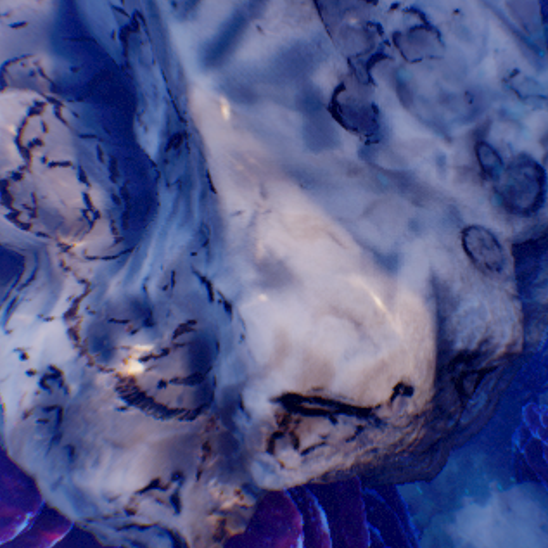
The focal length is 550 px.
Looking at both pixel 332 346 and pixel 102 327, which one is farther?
pixel 102 327

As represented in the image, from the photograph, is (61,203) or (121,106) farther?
(121,106)

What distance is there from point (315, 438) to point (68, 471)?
4.89ft

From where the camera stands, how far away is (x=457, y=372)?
3.37 meters

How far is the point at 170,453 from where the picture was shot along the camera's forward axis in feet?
11.4

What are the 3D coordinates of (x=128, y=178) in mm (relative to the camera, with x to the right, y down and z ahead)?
(-1135, -795, 4731)

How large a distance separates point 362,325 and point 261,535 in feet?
5.03

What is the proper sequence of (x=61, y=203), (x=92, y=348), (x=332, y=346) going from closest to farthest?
(x=332, y=346)
(x=92, y=348)
(x=61, y=203)

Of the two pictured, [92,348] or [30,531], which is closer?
[92,348]

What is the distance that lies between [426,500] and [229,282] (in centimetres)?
301

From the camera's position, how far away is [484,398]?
14.0 feet

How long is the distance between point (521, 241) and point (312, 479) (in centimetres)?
217

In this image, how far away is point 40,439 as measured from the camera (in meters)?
3.80

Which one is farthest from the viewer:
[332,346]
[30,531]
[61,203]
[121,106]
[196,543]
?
[121,106]

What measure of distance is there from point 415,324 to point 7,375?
2.66m

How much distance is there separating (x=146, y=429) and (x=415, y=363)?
1660 mm

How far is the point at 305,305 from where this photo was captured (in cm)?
305

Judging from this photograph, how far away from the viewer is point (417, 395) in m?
3.13

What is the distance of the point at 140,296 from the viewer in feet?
13.2

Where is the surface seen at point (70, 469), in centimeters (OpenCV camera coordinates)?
(-114, 112, 362)

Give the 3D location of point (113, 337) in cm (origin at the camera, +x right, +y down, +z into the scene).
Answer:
(-102, 40, 397)

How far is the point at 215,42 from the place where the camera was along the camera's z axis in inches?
124

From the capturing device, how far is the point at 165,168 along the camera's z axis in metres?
4.09
